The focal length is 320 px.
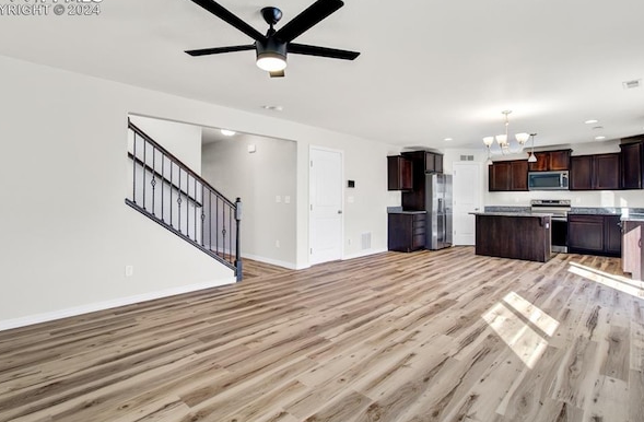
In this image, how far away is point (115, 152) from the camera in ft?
11.7

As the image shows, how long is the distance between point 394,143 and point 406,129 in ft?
5.01

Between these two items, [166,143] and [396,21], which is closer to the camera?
[396,21]

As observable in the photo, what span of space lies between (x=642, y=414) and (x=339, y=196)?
4909 mm

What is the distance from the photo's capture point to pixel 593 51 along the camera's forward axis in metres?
2.89

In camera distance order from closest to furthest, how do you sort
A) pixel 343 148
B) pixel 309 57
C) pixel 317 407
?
pixel 317 407
pixel 309 57
pixel 343 148

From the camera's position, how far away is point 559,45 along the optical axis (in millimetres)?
2764

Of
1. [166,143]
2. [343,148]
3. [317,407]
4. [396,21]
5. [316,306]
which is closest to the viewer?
[317,407]

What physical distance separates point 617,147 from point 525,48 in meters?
6.23

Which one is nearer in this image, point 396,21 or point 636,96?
point 396,21

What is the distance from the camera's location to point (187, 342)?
8.95 feet

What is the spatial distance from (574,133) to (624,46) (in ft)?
14.2

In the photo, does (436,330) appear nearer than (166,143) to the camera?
Yes

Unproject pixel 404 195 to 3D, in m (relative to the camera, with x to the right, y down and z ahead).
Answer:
(2.06, -0.40, 8.20)

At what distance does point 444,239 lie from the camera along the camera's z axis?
7.98 meters

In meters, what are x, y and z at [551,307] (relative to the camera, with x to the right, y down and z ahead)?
(2.54, 1.07, 3.65)

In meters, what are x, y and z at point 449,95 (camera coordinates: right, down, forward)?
(1.61, -1.45, 4.09)

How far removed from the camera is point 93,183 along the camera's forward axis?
11.2 ft

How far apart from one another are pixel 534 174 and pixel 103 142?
28.3ft

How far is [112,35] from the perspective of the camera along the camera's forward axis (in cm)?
258

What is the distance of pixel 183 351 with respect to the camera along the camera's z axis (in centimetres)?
257

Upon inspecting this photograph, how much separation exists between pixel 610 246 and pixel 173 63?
858 centimetres

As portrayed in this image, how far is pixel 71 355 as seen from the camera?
8.18 ft
